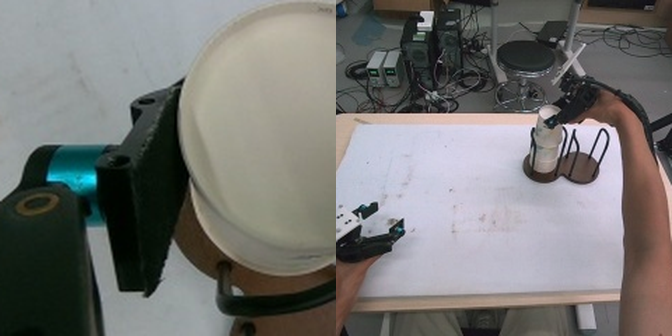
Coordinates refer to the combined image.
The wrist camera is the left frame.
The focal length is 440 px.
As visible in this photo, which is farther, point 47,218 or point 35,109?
point 35,109

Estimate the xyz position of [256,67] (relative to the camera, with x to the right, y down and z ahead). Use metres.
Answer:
(0.020, -0.023, 0.099)

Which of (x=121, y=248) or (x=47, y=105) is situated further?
(x=47, y=105)

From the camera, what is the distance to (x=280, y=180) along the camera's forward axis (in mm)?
93

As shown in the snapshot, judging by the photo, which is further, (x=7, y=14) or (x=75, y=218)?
(x=7, y=14)

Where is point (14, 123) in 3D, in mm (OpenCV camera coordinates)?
(-92, -28, 297)

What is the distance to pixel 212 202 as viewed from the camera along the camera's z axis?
0.313ft

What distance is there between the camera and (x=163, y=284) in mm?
273

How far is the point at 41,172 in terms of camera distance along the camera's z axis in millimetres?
90

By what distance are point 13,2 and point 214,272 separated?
21.6cm

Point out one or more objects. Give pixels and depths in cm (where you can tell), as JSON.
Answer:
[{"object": "black wire holder", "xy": [314, 302]}, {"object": "white paper cup", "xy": [305, 163], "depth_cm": 9.3}]

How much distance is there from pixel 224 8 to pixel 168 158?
0.728 ft

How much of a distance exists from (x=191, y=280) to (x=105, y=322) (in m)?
0.055

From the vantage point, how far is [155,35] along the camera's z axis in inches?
11.50

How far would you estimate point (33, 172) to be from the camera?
90mm

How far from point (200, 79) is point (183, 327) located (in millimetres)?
204

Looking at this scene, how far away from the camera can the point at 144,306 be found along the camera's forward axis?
0.898 ft

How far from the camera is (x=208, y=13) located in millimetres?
289
